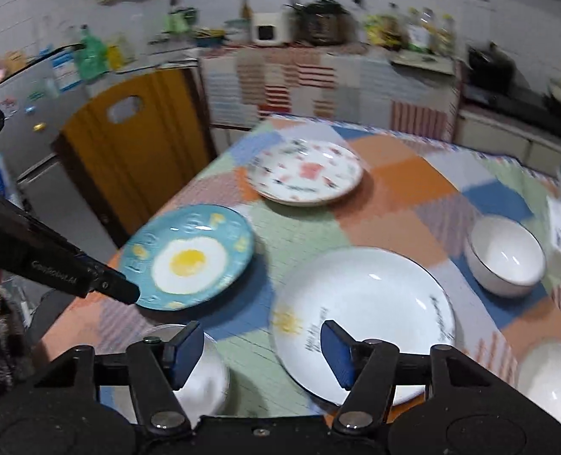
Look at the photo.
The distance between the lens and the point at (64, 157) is 531 millimeters.
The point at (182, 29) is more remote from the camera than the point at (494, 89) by 721 millimeters.
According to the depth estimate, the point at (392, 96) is 1254 millimeters from the camera.
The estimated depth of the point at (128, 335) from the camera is 360 millimeters.
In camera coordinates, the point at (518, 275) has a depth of 331 millimeters.
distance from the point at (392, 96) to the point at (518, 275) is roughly 1128 millimeters
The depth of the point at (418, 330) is 303 millimeters.
